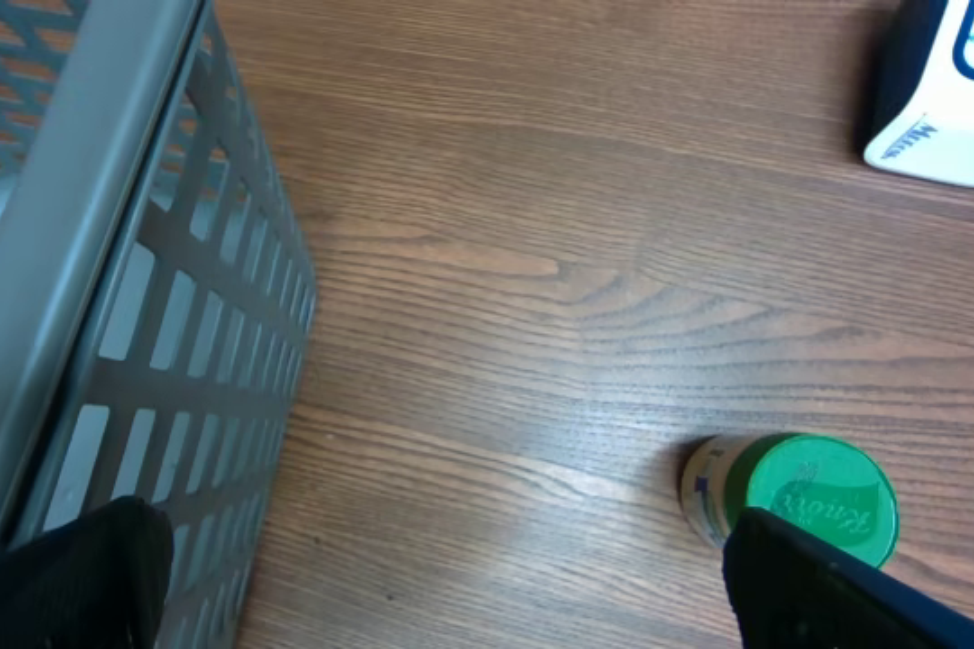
(1) is the gripper right of the grey plastic lattice basket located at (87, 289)
True or false?
Solution: True.
(2) gripper pushed 0.02 m where it points... still short of the grey plastic lattice basket? True or false?
Solution: False.
(3) in gripper frame, up/down to the grey plastic lattice basket in meters? Number only. Count up as positive.
Solution: 0.040
